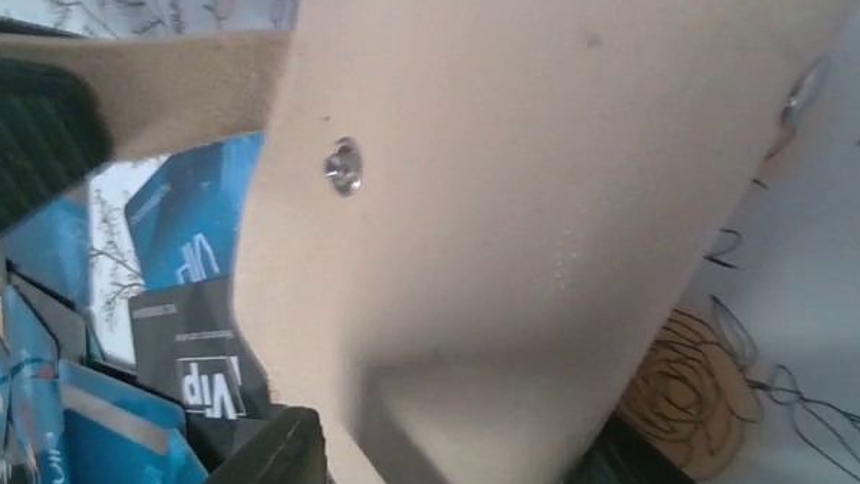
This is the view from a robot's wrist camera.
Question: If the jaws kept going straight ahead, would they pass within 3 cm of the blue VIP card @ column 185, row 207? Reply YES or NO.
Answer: NO

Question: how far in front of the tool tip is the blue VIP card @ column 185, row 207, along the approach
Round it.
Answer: 3 in

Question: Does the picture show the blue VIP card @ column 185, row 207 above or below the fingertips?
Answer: above

